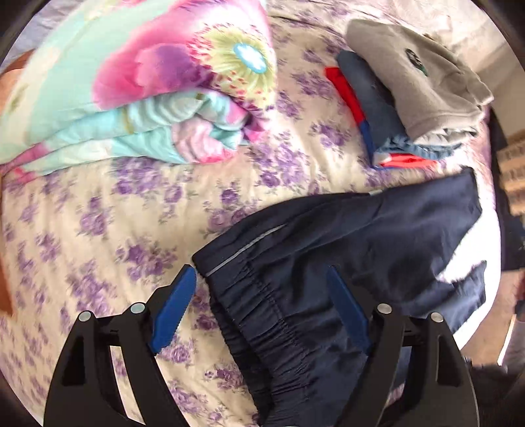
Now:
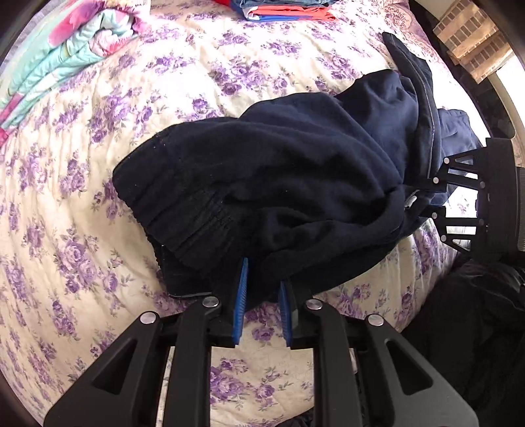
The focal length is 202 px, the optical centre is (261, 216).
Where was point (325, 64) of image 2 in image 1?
hidden
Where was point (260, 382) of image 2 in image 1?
out of view
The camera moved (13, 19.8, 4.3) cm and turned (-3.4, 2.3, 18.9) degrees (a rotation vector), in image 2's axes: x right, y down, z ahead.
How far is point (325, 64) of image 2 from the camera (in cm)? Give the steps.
Match in image 1: hidden, so can't triangulate
Depth ≈ 22.3 cm
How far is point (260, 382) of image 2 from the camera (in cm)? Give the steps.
Match in image 1: out of view, so can't triangulate
Depth ≈ 14.0 cm
